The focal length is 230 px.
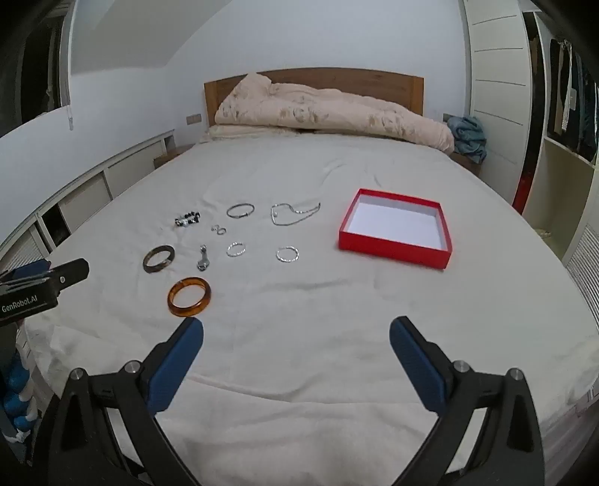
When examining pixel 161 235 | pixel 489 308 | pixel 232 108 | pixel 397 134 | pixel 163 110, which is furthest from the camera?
pixel 163 110

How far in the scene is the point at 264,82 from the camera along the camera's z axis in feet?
4.678

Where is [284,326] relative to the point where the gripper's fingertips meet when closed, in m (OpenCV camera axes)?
(-0.017, 0.062, 0.159)

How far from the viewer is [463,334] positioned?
0.804 ft

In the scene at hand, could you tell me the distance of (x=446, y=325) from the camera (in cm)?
26.2

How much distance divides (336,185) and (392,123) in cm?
93.3

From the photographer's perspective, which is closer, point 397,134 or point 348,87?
point 397,134

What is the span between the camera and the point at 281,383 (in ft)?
0.742

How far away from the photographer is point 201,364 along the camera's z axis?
0.796ft

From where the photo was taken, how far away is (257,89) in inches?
55.42

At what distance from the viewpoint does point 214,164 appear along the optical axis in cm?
92.7

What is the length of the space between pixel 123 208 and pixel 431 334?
0.953 meters

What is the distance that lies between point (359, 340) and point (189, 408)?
0.220 m

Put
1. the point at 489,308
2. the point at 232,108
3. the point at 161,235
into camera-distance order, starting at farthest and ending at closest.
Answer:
the point at 232,108 > the point at 161,235 > the point at 489,308

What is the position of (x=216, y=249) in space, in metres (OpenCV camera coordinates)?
(-0.156, -0.005, 0.429)

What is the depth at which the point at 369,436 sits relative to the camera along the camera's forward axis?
163 mm

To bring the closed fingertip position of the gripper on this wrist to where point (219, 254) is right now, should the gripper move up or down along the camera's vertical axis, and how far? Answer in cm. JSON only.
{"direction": "up", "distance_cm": 3.2}

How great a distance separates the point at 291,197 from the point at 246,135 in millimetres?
1089

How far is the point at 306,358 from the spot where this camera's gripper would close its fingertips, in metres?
0.151

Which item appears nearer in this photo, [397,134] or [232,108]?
[397,134]

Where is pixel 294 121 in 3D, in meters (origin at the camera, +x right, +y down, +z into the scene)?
(-0.016, -0.829, 1.297)

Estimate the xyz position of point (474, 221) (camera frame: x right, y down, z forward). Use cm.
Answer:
(47.3, -7.9, 47.4)

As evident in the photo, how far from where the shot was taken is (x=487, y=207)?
54.4 cm

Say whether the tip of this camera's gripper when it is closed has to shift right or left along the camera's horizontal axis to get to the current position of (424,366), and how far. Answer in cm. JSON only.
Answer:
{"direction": "right", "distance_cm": 4.7}

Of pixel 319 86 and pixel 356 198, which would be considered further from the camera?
pixel 319 86

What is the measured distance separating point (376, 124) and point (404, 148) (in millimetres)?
272

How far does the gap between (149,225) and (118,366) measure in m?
0.415
